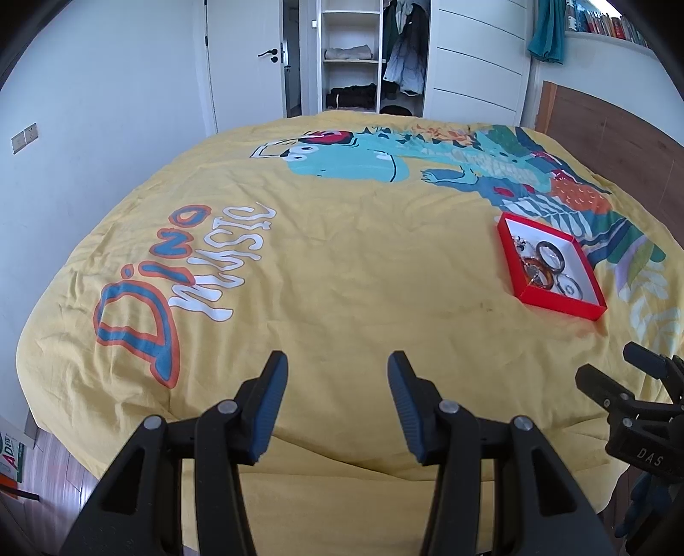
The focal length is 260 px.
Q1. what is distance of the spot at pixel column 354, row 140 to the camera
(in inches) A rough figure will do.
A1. 31 in

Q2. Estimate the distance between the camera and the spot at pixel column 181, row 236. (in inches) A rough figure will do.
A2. 17 in

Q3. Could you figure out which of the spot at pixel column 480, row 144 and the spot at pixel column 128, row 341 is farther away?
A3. the spot at pixel column 480, row 144

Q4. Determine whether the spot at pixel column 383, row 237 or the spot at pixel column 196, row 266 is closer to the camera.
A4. the spot at pixel column 196, row 266

